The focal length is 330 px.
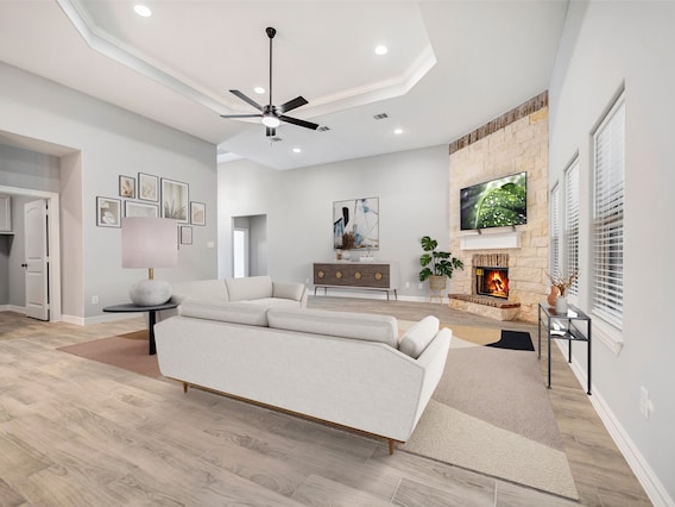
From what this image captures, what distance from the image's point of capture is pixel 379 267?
7.22 meters

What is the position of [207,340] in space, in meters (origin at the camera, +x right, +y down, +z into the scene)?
(-0.84, 0.57, 2.16)

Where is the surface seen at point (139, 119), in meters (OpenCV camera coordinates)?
(-3.29, -2.22, 5.56)

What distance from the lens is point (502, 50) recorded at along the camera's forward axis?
3.74m

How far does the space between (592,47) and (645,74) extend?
1.18 metres

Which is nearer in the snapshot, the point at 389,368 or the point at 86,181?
the point at 389,368

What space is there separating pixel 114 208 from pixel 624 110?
6.17 m

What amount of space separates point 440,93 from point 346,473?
15.8ft

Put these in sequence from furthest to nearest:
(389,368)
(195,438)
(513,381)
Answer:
(513,381), (195,438), (389,368)

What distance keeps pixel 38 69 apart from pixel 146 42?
154 cm

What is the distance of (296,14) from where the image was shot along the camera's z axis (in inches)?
136

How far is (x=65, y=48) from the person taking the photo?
381cm

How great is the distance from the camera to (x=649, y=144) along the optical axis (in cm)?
148

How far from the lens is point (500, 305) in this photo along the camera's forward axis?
16.6 ft

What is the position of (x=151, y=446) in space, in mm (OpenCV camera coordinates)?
(-999, 1040, 1796)

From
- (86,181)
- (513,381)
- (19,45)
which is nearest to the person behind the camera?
(513,381)

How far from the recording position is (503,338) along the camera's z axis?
4006mm

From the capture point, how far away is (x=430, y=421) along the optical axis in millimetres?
2021

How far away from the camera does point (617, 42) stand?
6.22ft

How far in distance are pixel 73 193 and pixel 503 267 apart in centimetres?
692

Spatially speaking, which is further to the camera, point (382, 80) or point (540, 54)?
point (382, 80)

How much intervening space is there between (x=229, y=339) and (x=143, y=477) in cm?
75

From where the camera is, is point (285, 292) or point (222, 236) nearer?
point (285, 292)
